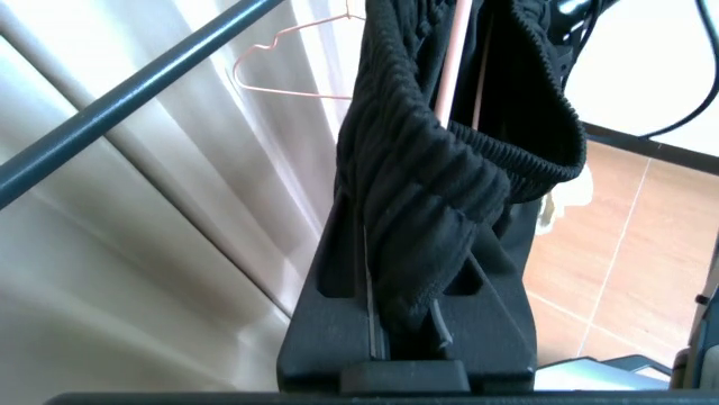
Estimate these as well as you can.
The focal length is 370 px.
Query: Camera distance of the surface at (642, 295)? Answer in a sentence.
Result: The distance between the lens and the surface at (642, 295) is 1.21m.
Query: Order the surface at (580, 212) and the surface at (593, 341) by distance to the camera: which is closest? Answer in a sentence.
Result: Between the surface at (580, 212) and the surface at (593, 341), the lens is nearest to the surface at (593, 341).
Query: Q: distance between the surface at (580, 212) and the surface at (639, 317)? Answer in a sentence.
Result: Measured in 3D, the distance from the surface at (580, 212) to the surface at (639, 317) is 0.43m.
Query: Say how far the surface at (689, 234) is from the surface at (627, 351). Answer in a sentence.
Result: The 3D distance between the surface at (689, 234) and the surface at (627, 351) comes to 0.53m.
